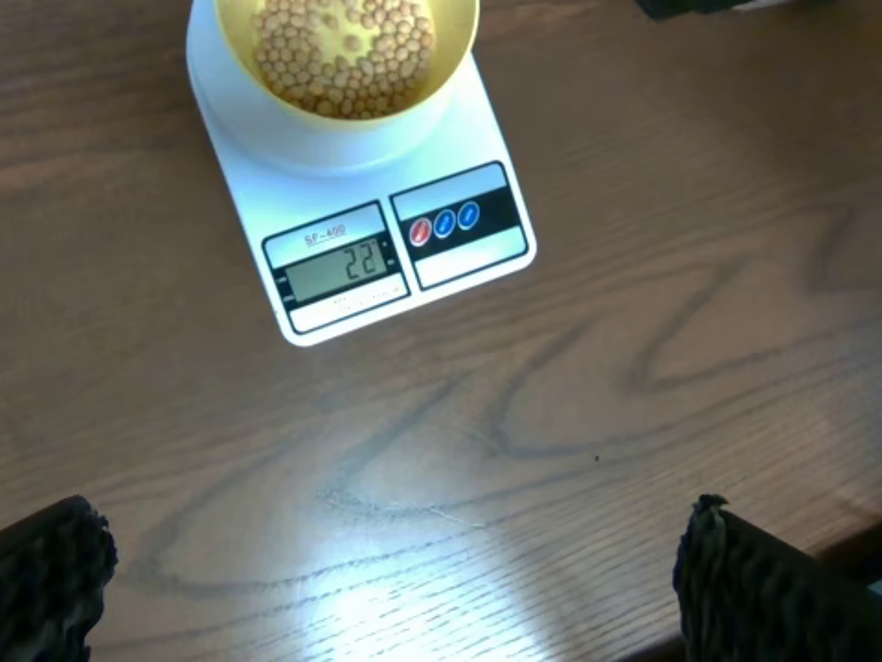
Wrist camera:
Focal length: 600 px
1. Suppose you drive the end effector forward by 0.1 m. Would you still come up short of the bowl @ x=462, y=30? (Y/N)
Y
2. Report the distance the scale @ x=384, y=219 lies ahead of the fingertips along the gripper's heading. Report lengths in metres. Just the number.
0.250
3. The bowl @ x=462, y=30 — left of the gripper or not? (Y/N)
N
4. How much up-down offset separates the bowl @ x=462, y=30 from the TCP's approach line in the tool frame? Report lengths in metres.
0.076 up
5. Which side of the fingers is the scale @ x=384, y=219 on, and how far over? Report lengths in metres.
0.008 left
